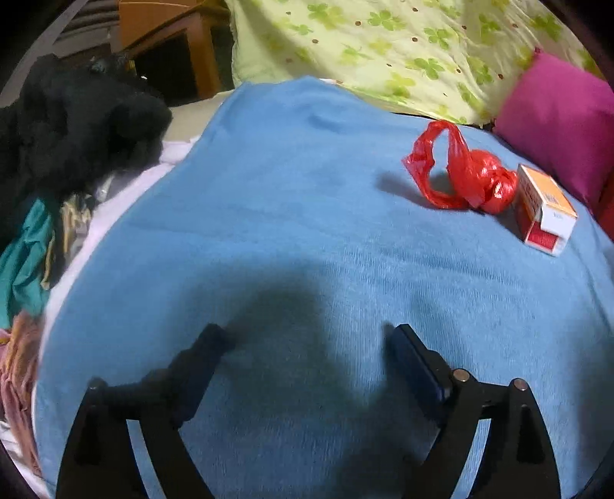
### Distance of the surface at column 421, row 367 relative to the surface at column 188, row 116? (Unit: inches) Round it. Format: JSON
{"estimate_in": 25}

### Depth reading at the surface at column 380, row 208? (Unit: inches) Round it. Format: JSON
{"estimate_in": 7}

### Could you check if the surface at column 421, row 367 is closer to the camera than 7 inches? Format: JSON
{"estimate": true}

### Estimate the distance that separates the surface at column 387, row 412 and the surface at column 168, row 211. (Unit: inches) Round it. Format: JSON
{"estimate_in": 10}

### Tell me: the surface at column 168, row 211 or the surface at column 387, row 412, which is nearer the camera? Format: JSON
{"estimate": "surface at column 387, row 412"}

### Check whether the distance from the camera to the surface at column 188, row 116 is below 8.2 inches. Format: JSON
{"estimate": false}

